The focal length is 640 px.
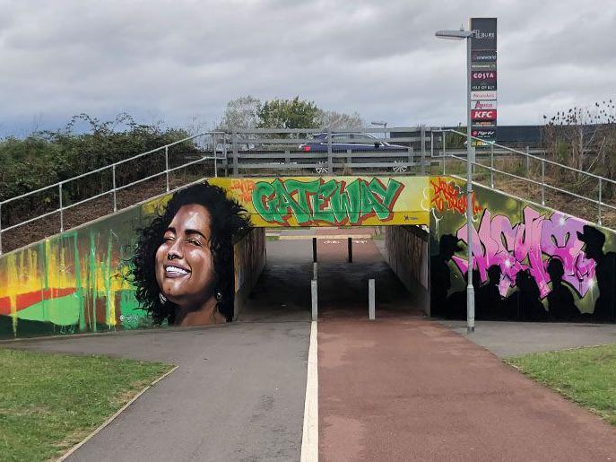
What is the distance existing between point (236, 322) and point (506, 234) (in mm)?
8157

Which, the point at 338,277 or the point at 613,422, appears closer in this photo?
the point at 613,422

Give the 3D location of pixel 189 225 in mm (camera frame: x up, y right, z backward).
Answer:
(152, -3330, -18238)

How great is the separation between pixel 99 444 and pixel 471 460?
4.05m

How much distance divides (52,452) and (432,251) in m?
13.7

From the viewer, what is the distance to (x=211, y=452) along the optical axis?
22.7 feet

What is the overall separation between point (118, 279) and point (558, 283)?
11915 millimetres

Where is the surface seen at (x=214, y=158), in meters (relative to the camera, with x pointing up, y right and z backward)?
(2.15, -2.76, -19.14)

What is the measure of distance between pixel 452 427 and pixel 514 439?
0.78 metres

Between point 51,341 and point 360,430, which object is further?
point 51,341

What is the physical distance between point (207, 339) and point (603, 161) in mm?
13977

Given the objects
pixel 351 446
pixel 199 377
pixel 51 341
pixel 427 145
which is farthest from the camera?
pixel 427 145

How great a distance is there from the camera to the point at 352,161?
20484 mm

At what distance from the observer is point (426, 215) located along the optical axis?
18.9 metres

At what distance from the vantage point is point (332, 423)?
8.03 meters

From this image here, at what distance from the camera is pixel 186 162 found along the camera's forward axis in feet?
66.1

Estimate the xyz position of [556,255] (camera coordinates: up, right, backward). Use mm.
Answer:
(-658, 6754, -17338)

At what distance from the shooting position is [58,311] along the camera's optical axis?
16.8 metres

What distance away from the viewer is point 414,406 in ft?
28.7

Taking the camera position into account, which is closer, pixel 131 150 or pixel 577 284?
pixel 577 284

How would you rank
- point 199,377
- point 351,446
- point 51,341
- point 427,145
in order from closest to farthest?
point 351,446 < point 199,377 < point 51,341 < point 427,145

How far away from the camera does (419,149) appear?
2054 centimetres

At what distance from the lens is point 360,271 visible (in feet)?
104
